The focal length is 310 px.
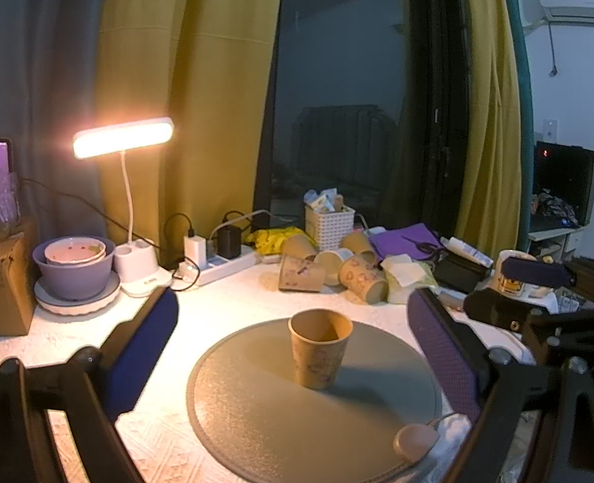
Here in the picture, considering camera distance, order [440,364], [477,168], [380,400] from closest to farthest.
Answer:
1. [440,364]
2. [380,400]
3. [477,168]

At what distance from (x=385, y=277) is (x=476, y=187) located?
0.84m

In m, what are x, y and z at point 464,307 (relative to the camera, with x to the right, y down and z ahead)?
(0.102, 0.043, 0.167)

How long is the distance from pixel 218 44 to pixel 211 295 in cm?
48.6

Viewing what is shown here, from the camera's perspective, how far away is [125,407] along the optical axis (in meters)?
0.07

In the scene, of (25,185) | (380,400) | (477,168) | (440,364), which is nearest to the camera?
(440,364)

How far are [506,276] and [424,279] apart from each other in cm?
34.0

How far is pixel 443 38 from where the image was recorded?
99.4 centimetres

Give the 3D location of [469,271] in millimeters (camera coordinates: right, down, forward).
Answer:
(386, 76, 615)

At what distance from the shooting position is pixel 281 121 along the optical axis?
0.77 metres

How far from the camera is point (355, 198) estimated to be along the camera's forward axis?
1.12m

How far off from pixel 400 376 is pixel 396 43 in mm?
1278

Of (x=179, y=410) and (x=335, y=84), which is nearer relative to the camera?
(x=179, y=410)

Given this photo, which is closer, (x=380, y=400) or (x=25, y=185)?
(x=380, y=400)

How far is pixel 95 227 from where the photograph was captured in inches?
20.24

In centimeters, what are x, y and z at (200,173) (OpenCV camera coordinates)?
(-19.8, -13.8, 60.1)

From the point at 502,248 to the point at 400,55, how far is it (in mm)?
942

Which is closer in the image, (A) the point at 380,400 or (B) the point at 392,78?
(A) the point at 380,400

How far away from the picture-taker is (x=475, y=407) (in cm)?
6.9

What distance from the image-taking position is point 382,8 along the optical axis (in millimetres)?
946

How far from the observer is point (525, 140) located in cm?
98.8

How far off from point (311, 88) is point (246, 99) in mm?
311

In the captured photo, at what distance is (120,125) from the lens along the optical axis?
0.35 metres
